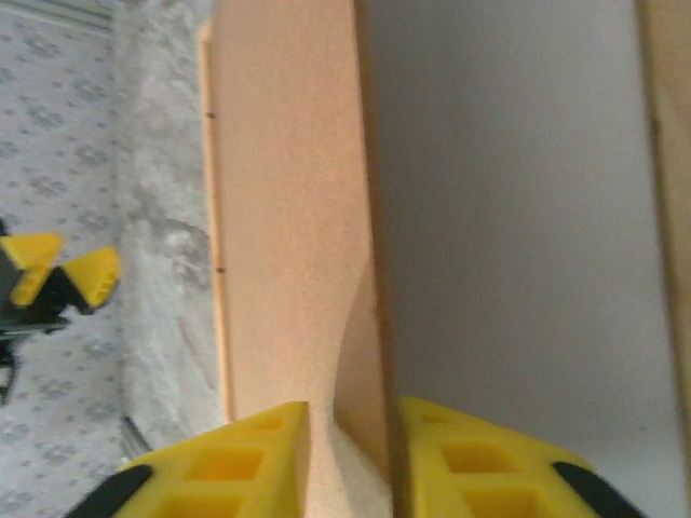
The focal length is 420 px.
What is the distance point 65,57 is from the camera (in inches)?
28.10

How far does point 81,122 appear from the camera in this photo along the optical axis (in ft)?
2.400

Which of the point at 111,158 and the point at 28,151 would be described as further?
the point at 111,158

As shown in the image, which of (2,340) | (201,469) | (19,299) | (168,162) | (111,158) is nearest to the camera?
(201,469)

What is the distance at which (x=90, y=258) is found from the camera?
0.441m

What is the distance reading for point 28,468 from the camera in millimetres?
702

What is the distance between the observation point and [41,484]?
2.341 ft

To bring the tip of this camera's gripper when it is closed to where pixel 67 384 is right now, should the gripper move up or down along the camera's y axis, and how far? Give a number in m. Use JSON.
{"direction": "down", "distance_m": 0.184}

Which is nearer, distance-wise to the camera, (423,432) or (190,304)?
(423,432)

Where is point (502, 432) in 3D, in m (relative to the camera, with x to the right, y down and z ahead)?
(0.027, 0.030, 0.073)

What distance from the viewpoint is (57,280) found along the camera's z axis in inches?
17.26

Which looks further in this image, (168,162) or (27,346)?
(27,346)

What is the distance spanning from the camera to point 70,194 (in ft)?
2.383

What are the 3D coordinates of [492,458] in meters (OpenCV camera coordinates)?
(0.025, 0.034, 0.071)

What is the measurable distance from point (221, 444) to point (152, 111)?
1.834 ft

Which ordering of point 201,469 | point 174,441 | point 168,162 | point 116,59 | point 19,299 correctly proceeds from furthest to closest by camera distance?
point 116,59 > point 174,441 > point 168,162 > point 19,299 > point 201,469

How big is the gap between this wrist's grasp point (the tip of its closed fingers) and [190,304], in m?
0.397

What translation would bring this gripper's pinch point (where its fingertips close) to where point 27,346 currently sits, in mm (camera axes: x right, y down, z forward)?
(-532, 110, 600)

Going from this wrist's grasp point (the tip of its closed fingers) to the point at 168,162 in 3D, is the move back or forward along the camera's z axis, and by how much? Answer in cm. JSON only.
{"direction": "forward", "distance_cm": 39.4}

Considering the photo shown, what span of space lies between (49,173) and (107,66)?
0.220 m

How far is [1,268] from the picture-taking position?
1.108ft

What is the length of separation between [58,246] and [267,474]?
0.383m

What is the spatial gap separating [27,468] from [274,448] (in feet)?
2.890

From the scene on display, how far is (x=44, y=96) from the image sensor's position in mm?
698

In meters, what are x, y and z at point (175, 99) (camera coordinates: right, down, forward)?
(-0.190, -0.177, 0.464)

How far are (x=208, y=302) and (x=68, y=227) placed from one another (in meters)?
0.481

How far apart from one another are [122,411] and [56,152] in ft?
1.577
